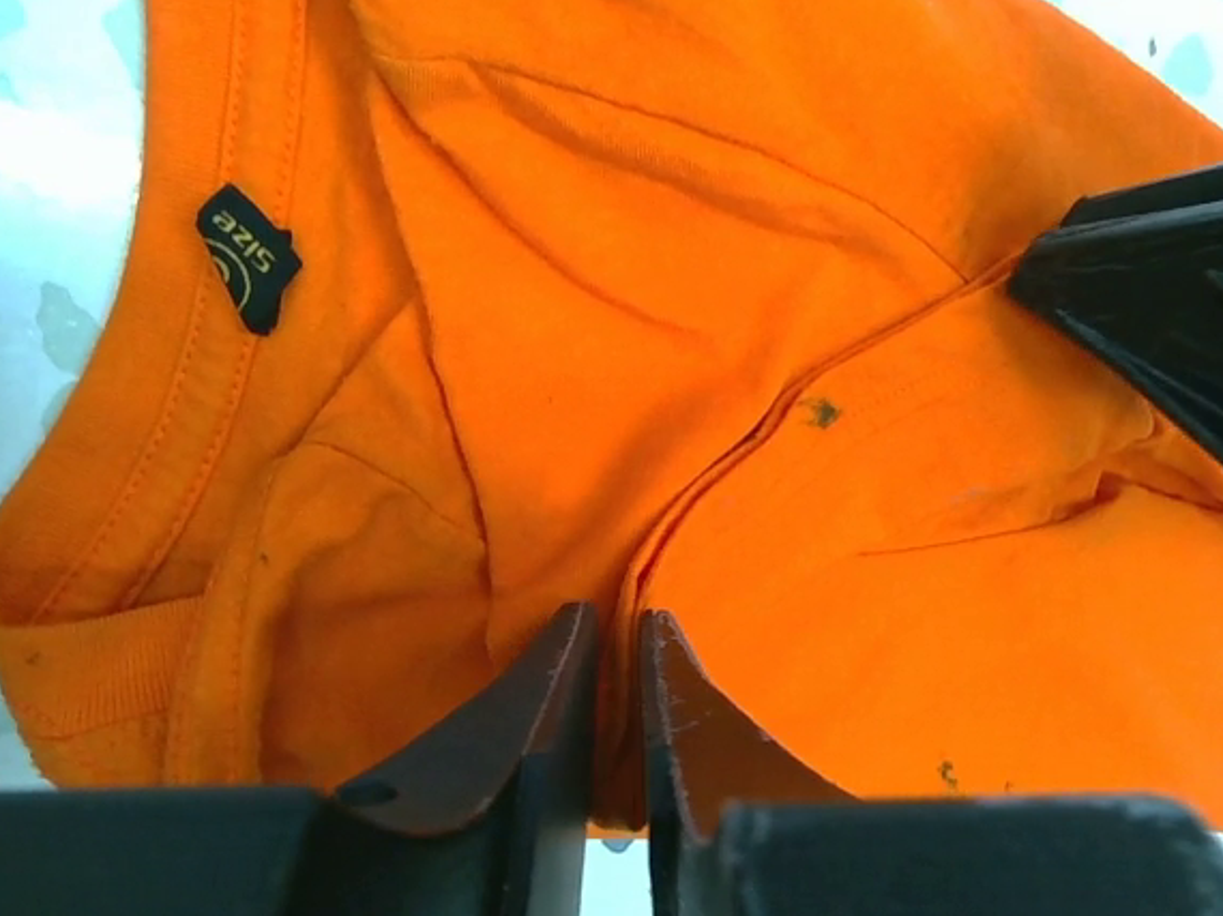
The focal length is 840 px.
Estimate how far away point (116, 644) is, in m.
0.127
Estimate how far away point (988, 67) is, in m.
0.172
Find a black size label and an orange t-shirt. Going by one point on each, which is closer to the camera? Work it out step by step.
Black size label: at (249, 256), depth ≈ 13.1 cm
Orange t-shirt: at (672, 286), depth ≈ 16.3 cm
Comparison: 13.1 < 16.3
Closer to the camera: black size label
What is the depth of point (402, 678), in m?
0.151
